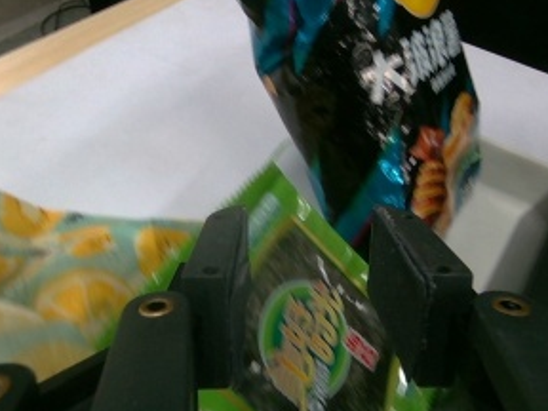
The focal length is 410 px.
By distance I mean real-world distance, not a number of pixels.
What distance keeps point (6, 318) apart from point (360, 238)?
166mm

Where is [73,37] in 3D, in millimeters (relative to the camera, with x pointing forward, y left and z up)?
(408, 199, 167)

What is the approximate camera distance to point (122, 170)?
0.296 meters

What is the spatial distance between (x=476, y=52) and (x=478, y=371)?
52.3 centimetres

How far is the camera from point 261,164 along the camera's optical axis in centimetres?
32.1

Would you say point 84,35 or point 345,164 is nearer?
point 345,164

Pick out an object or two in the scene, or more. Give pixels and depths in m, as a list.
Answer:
- packet (314, 347): 0.181 m

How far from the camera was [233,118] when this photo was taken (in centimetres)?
35.1

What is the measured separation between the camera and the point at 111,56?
38.5cm

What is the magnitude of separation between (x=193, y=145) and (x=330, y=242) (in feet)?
0.533

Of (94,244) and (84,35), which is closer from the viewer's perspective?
(94,244)

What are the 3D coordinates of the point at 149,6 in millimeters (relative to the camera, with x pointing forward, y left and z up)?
(467, 141, 224)

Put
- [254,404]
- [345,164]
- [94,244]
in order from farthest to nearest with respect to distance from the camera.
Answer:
[345,164]
[94,244]
[254,404]

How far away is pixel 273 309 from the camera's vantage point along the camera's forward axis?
0.176m

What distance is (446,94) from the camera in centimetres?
22.7

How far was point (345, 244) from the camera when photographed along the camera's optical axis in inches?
8.29

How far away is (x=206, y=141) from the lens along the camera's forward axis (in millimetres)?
328

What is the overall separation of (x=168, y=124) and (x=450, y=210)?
0.221 m
